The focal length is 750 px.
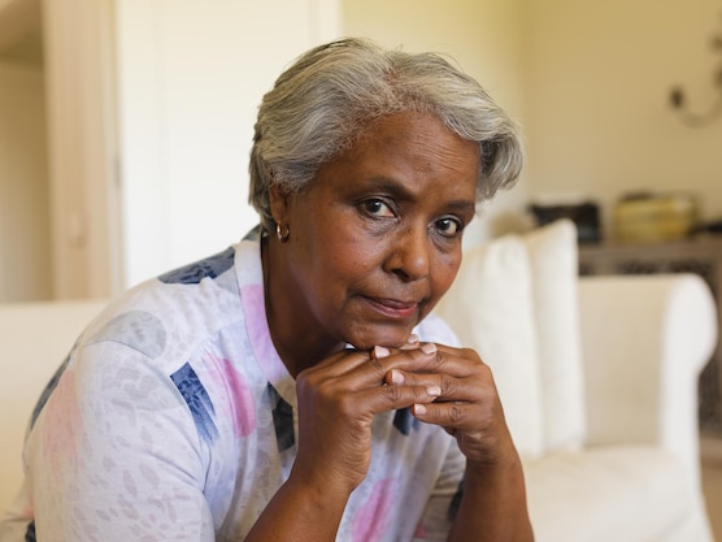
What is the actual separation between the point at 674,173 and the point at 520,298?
8.83ft

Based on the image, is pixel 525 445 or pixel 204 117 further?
pixel 204 117

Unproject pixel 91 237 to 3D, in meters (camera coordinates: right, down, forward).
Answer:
(-0.90, -0.11, 2.46)

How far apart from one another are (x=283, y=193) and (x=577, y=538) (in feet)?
2.68

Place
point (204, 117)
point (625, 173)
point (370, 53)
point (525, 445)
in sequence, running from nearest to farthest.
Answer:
point (370, 53) → point (525, 445) → point (204, 117) → point (625, 173)

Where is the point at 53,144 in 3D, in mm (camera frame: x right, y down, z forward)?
(-1120, -459, 2696)

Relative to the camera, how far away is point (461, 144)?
79 centimetres

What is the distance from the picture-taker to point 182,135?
2.46m

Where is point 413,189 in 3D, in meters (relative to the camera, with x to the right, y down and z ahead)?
(0.05, -0.08, 0.76)

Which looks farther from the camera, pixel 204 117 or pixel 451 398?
pixel 204 117

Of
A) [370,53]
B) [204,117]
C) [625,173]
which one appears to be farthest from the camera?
[625,173]

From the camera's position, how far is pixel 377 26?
142 inches

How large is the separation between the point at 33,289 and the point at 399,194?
3.86m

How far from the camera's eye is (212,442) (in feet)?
2.61

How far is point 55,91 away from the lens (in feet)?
8.76

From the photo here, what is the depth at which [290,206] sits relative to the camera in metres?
0.83

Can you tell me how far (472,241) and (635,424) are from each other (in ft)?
7.41

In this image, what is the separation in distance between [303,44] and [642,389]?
1.74 meters

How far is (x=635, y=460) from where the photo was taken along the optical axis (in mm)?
1558

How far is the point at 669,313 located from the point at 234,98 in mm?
1593

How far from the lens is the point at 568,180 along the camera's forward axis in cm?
440

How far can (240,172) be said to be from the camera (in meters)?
2.62
